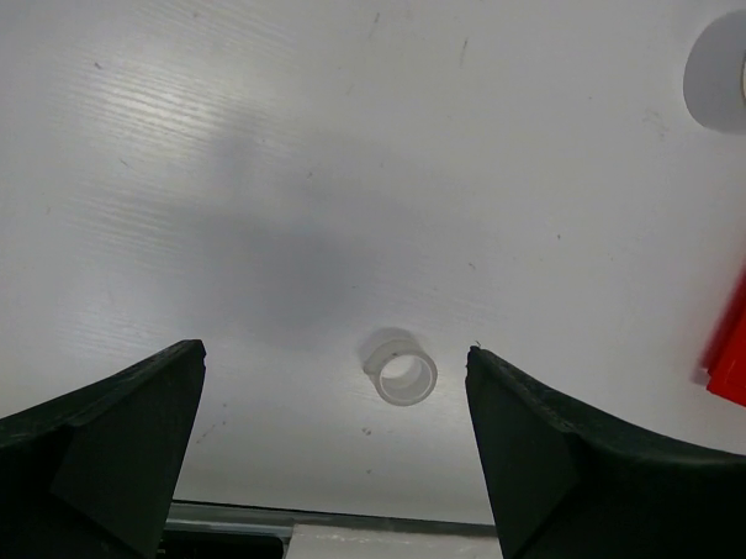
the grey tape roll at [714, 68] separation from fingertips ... 15.1 inches.
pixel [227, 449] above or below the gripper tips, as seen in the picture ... Below.
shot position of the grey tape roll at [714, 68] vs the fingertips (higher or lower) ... Higher.
